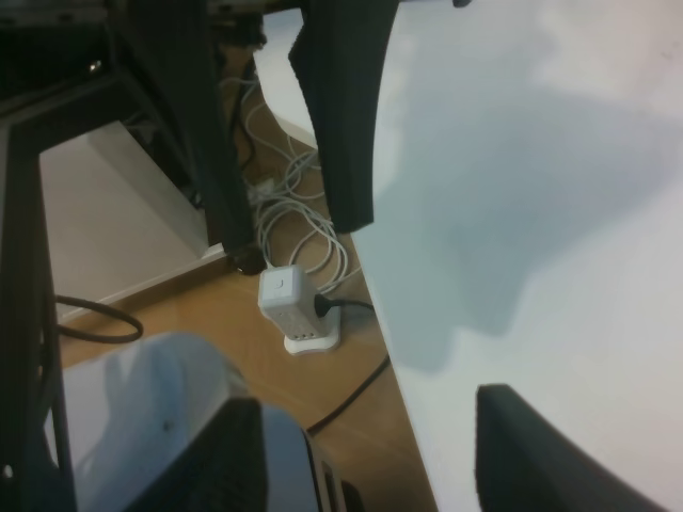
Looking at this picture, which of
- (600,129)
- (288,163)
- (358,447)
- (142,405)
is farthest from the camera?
(288,163)

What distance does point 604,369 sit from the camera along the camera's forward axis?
0.835 ft

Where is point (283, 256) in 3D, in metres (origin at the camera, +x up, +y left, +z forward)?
(0.001, 0.126, 1.348)

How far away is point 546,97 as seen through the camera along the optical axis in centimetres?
33.5

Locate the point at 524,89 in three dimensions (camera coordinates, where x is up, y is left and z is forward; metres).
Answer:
(0.088, -0.094, 0.343)

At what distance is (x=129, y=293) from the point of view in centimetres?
130.3

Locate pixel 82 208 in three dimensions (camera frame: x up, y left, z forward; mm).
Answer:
(83, 444, 1113)

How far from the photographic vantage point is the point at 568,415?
25.0 centimetres

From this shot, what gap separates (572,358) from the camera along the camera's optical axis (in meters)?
0.260

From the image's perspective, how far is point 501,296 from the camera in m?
0.285

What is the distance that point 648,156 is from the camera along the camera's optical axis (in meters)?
0.298

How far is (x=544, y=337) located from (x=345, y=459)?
78.7 centimetres

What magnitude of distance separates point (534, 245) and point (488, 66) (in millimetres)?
121

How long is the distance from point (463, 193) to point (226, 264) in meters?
1.056

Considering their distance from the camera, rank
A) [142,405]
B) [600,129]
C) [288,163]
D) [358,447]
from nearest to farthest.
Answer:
[600,129]
[142,405]
[358,447]
[288,163]

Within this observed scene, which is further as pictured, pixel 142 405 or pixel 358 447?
pixel 358 447

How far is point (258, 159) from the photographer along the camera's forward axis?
154.9 centimetres

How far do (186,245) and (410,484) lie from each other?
61.4cm

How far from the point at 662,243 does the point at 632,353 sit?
5.2cm

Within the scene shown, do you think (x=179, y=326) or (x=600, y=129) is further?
(x=179, y=326)

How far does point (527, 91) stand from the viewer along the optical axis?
341mm

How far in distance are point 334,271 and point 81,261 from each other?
0.467m
